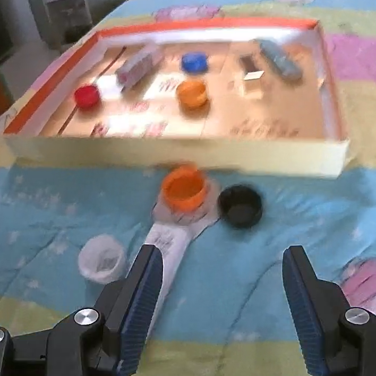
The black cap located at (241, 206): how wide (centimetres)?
2.9
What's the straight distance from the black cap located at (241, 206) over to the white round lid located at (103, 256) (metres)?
0.095
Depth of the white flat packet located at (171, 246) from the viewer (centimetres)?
19.3
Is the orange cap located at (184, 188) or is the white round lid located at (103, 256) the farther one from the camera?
orange cap
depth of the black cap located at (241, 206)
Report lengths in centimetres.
21.2
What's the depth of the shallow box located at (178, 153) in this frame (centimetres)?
23.7
